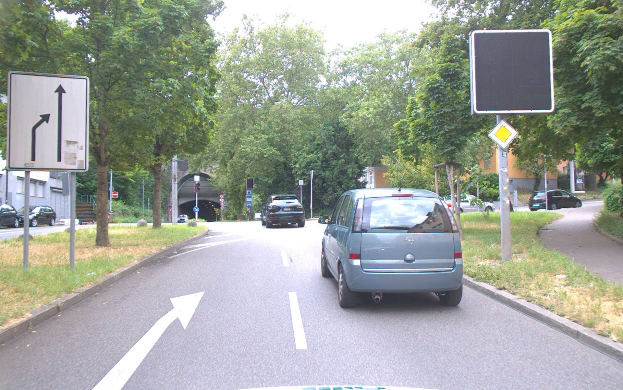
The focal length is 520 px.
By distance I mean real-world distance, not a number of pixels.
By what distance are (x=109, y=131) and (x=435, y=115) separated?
9009 mm

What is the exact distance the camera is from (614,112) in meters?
11.5

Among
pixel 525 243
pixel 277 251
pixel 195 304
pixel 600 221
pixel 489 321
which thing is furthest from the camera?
pixel 600 221

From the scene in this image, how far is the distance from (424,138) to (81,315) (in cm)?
1099

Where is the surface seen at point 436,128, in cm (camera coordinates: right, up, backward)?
(337, 170, -1470)

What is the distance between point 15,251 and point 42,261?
9.26 ft

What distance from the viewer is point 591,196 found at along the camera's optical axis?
5526 centimetres

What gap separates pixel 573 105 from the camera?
11195mm

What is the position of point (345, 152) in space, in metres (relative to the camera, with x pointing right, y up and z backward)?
(2.68, 3.50, -49.12)

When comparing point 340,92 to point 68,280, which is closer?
point 68,280

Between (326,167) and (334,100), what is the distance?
658 cm

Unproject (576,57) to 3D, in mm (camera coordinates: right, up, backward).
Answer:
(5348, 2628, -10785)

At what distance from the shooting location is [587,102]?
429 inches

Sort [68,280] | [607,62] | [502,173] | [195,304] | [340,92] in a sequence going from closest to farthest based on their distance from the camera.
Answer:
[195,304], [68,280], [607,62], [340,92], [502,173]

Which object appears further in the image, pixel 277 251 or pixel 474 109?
pixel 277 251

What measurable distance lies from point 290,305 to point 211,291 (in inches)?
64.4

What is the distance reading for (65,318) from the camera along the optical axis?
6.49 meters

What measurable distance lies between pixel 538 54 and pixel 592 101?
166cm

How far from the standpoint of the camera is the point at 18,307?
646 centimetres

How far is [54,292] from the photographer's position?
731 cm

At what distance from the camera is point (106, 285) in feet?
28.2

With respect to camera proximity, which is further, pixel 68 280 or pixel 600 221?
pixel 600 221

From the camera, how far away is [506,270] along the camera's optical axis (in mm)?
8730
